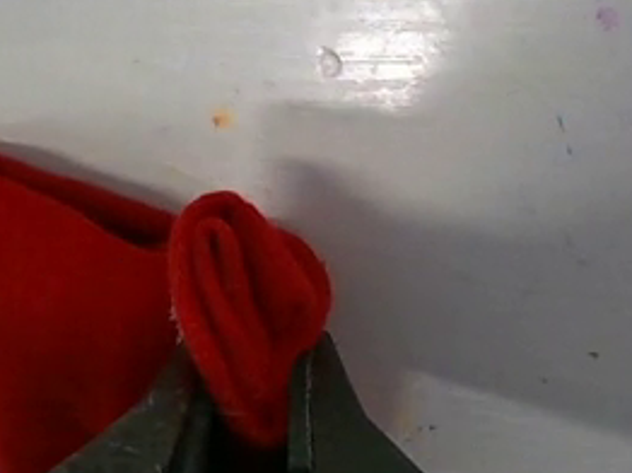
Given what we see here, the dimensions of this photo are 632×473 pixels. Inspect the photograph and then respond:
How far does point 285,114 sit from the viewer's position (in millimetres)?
138

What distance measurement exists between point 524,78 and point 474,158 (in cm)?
1.4

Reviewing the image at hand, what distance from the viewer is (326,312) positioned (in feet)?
0.486

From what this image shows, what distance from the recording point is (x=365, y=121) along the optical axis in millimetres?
133

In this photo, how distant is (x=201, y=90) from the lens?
0.142m

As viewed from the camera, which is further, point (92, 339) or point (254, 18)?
point (92, 339)

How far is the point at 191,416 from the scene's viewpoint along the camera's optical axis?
105 mm

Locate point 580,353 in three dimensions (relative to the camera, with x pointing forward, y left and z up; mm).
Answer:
(137, -38, -17)

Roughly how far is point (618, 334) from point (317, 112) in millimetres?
53

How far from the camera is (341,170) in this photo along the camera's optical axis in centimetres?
13.9

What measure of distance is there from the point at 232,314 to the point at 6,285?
5.6 centimetres

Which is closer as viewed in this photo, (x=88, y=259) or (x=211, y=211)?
(x=211, y=211)

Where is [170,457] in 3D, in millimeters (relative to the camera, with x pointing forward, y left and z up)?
(93, 14, -22)

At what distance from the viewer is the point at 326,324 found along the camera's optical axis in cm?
15.5

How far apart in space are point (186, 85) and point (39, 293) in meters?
0.046

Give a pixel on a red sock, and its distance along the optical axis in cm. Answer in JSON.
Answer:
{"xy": [249, 283], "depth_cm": 13.4}

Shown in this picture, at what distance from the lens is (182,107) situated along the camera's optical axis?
0.145 meters
